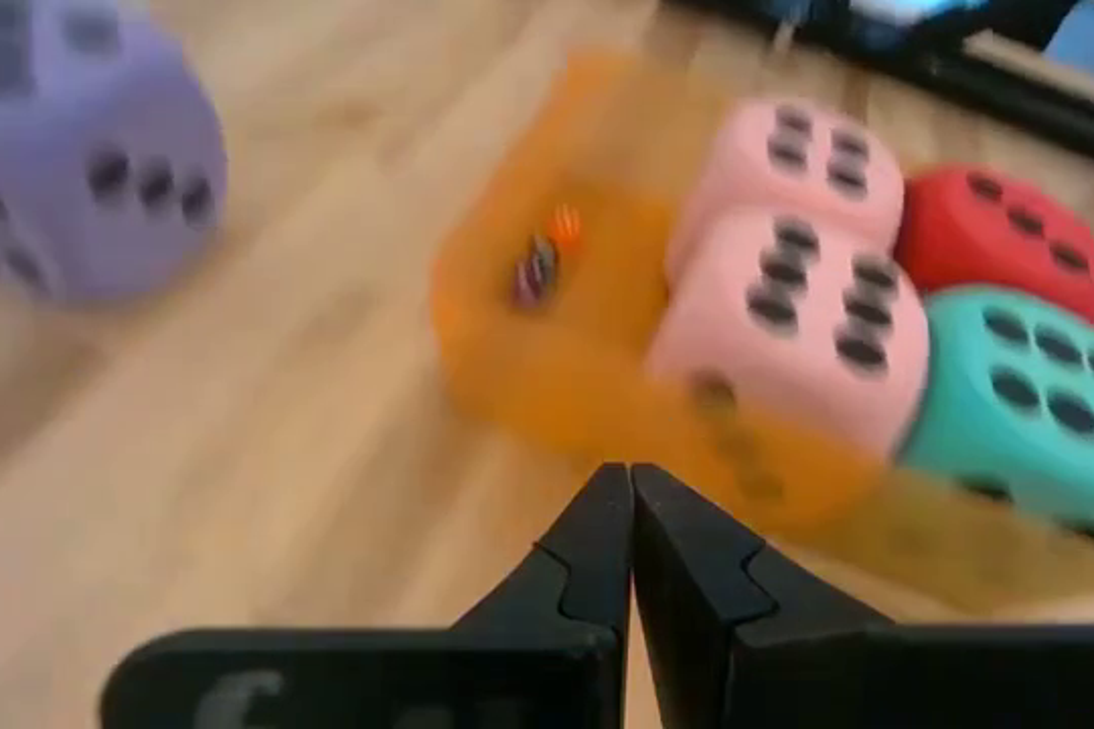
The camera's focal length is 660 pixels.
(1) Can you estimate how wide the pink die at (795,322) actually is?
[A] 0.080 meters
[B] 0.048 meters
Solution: A
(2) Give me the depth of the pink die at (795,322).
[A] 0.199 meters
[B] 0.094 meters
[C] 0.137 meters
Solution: A
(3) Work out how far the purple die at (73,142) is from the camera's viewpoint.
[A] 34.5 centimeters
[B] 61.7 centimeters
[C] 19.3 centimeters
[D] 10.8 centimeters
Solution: C
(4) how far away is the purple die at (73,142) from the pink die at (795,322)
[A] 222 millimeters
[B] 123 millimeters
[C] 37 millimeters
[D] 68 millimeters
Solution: A
